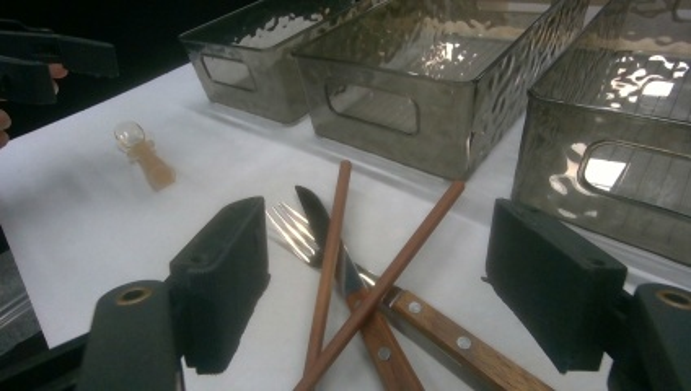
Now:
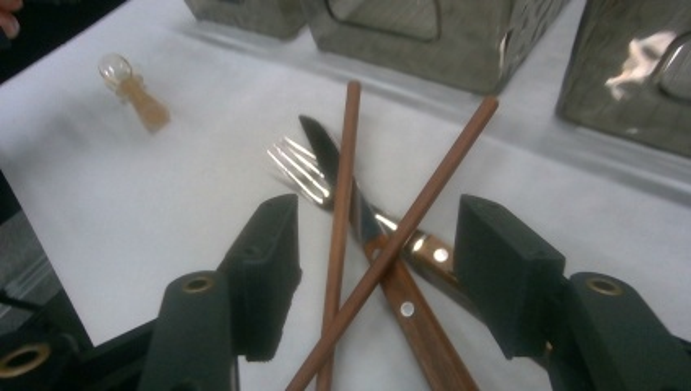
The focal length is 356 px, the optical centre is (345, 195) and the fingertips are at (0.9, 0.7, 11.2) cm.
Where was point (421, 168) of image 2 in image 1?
[399, 236]
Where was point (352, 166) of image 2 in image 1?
[340, 230]
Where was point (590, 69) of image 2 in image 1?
[534, 166]
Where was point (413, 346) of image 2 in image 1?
[387, 386]
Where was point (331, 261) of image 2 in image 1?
[317, 310]
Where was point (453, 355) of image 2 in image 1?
out of view
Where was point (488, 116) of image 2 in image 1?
[456, 195]
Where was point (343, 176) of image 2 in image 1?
[331, 237]
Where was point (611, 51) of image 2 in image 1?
[548, 153]
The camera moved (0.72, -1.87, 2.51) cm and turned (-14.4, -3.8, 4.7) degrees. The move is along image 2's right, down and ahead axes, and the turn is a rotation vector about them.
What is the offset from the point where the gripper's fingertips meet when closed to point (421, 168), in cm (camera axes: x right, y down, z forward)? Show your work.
Match in image 1: (399, 236)
Lens distortion: small
Without the rotation = (399, 236) rotated by (14.4, 3.8, -4.7) degrees = (423, 140)
Disparity in y = 140 - 168 = -28 px
Pixels from centre = 140 - 195 = -55 px
Depth = (focal length * move down - pixels from centre * move ahead) / disparity = (356 * (-1.87) - (-55) * 2.51) / (-28) = (-665.72 - (-138.05)) / (-28) = -527.67 / (-28) = 18.8 cm
Right of the camera = (x - centre x) * depth / focal length = (421 - 345) * 18.8 / 356 = 4.0 cm
Down from the camera = (y - centre y) * depth / focal length = (168 - 195) * 18.8 / 356 = -1.4 cm
From the fingertips = (right, down, depth) - fingertips = (4.0, -1.4, 18.8) - (0.9, 0.7, 11.2) = (3.1, -2.1, 7.6) cm
Between the fingers? no
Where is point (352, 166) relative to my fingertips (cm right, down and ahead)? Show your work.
Match in image 1: (340, 230)
Lens distortion: small
Without the rotation = (340, 230) rotated by (14.4, 3.8, -4.7) degrees = (363, 139)
Disparity in y = 139 - 166 = -27 px
Pixels from centre = 139 - 195 = -56 px
Depth = (focal length * move down - pixels from centre * move ahead) / disparity = (356 * (-1.87) - (-56) * 2.51) / (-27) = (-665.72 - (-140.56)) / (-27) = -525.16 / (-27) = 19.5 cm
Right of the camera = (x - centre x) * depth / focal length = (352 - 345) * 19.5 / 356 = 0.4 cm
Down from the camera = (y - centre y) * depth / focal length = (166 - 195) * 19.5 / 356 = -1.6 cm
From the fingertips = (right, down, depth) - fingertips = (0.4, -1.6, 19.5) - (0.9, 0.7, 11.2) = (-0.5, -2.3, 8.3) cm
Between the fingers? no
